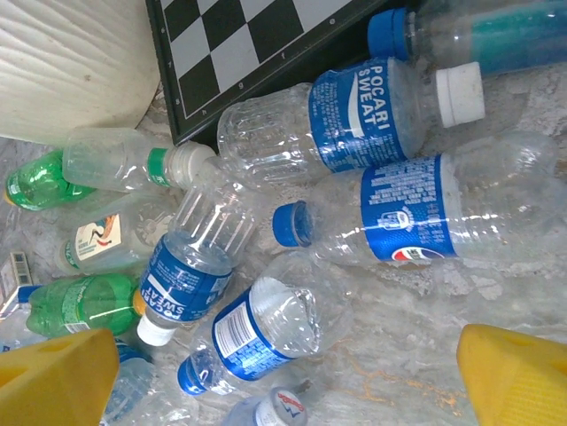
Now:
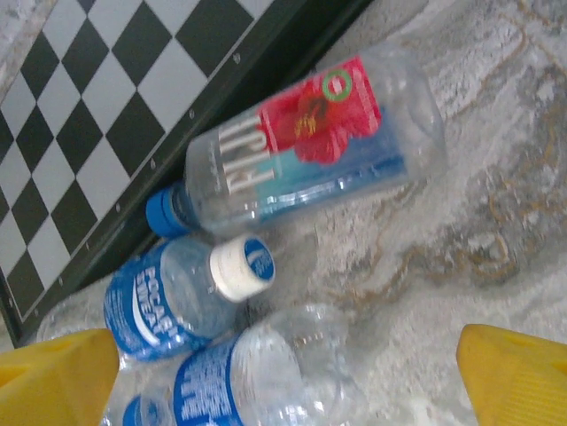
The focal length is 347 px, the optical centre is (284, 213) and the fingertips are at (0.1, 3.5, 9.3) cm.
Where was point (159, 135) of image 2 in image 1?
out of view
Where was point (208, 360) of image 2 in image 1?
[408, 164]
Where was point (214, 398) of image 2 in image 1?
[417, 189]
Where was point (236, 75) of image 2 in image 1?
out of view
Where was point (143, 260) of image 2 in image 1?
[364, 63]
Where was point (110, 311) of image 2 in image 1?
[321, 99]
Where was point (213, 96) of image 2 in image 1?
out of view
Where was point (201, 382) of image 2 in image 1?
[399, 177]
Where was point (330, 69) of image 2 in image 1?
out of view
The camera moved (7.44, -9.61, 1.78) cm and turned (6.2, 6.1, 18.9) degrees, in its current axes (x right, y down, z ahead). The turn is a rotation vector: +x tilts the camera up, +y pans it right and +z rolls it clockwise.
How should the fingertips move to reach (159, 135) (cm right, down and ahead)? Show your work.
Match in image 1: out of view, so can't triangulate
Depth by eye ≈ 20.3 cm
Right of the camera = (x - centre x) * depth / focal length = (159 - 284) * 20.3 / 347 = -7.3 cm
Down from the camera = (y - centre y) * depth / focal length = (135 - 213) * 20.3 / 347 = -4.6 cm
From the fingertips = (right, down, depth) - fingertips = (-7.3, -4.6, 20.3) - (0.1, 3.5, 9.3) = (-7.4, -8.1, 11.0) cm
Would closing now pinch that exact spot? no
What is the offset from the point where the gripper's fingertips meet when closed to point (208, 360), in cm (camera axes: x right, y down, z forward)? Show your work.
Match in image 1: (408, 164)
Lens distortion: small
Without the rotation = (408, 164) rotated by (-6.2, -6.1, -18.9) degrees = (352, 172)
Shift in y = 172 - 360 = -188 px
Pixels from centre = 172 - 213 = -41 px
Depth = (focal length * move down - pixels from centre * move ahead) / shift = (347 * (-9.61) - (-41) * 1.78) / (-188) = (-3334.67 - (-72.98)) / (-188) = -3261.69 / (-188) = 17.3 cm
Right of the camera = (x - centre x) * depth / focal length = (208 - 284) * 17.3 / 347 = -3.8 cm
Down from the camera = (y - centre y) * depth / focal length = (360 - 213) * 17.3 / 347 = 7.3 cm
From the fingertips = (right, down, depth) - fingertips = (-3.8, 7.3, 17.3) - (0.1, 3.5, 9.3) = (-3.9, 3.8, 8.0) cm
Would closing now pinch that exact spot? no
